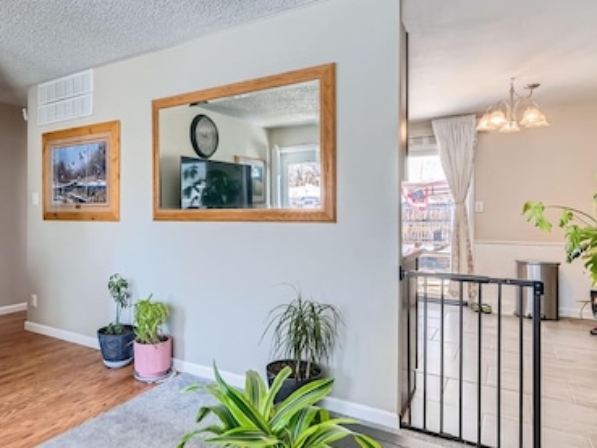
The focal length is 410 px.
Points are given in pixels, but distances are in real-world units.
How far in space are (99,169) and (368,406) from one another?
9.38 feet

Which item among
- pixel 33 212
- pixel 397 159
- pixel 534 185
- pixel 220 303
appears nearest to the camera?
pixel 397 159

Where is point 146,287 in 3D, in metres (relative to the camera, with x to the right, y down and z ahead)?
(-1.29, 0.53, 3.25)

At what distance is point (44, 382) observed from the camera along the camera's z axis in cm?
267

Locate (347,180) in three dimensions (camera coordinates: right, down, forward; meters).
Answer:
(0.27, -0.27, 2.58)

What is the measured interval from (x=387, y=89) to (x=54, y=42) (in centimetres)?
256

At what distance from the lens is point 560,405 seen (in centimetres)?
291

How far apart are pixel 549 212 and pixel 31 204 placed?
19.1ft

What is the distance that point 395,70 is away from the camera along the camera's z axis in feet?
8.05

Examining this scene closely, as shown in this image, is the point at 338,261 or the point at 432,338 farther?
the point at 432,338

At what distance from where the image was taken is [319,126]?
2.64 metres

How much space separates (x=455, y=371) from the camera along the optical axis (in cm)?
338

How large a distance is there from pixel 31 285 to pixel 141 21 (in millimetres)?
2902

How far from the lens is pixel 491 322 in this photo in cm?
488

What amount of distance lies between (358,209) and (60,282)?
9.74 feet

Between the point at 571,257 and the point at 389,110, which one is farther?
the point at 571,257

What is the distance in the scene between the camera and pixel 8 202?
4490 millimetres

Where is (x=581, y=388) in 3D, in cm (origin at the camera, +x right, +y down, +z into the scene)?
(189, 113, 319)

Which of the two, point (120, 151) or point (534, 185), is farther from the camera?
point (534, 185)

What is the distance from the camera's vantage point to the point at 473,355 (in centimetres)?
376

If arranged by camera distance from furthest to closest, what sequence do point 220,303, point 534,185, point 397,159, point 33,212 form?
point 534,185
point 33,212
point 220,303
point 397,159

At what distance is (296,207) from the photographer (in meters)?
2.74

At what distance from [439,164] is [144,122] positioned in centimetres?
415
